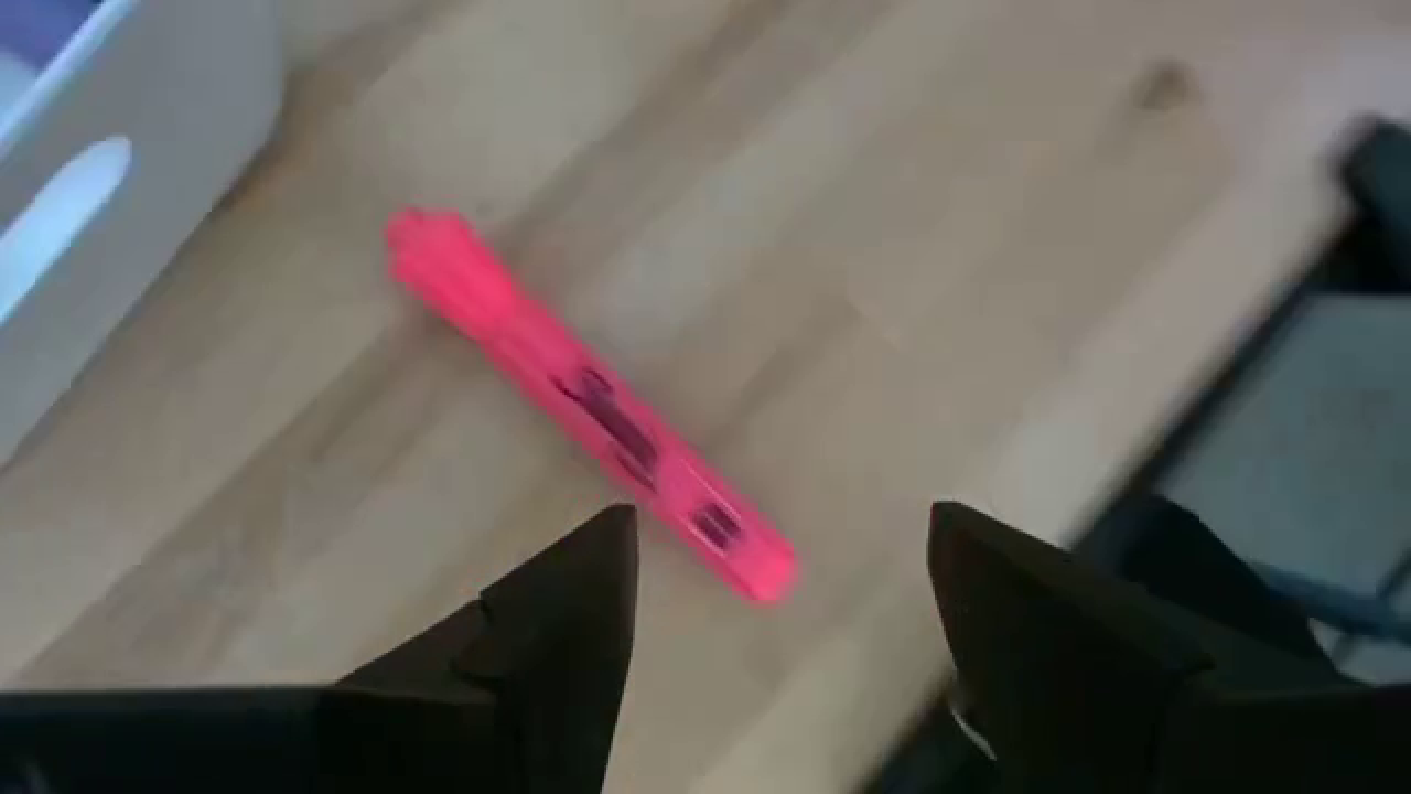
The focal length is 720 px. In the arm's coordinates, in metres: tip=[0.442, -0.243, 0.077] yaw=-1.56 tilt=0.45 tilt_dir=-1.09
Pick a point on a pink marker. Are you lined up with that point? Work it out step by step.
Pink marker: at (448, 267)
Going straight down, the gripper lands at: (654, 451)
Error right in the picture ~ -0.042 m
Error up in the picture ~ 0.042 m
Picture right, in the arm's axes = (cos(yaw), sin(yaw)) = (cos(-1.56), sin(-1.56)) = (0.011, -1.000)
Picture up, in the arm's axes = (-sin(yaw), cos(yaw)) = (1.000, 0.011)
Move = error right * picture right + error up * picture up = -0.042 * (0.011, -1.000) + 0.042 * (1.000, 0.011) = (0.042, 0.042) m
Goal = tip + move = (0.442, -0.243) + (0.042, 0.042) = (0.484, -0.201) m
Length of the move = sqrt(0.042**2 + 0.042**2) = 0.059 m
Lined up (within 0.02 m)? 0.059 >= 0.02, so no
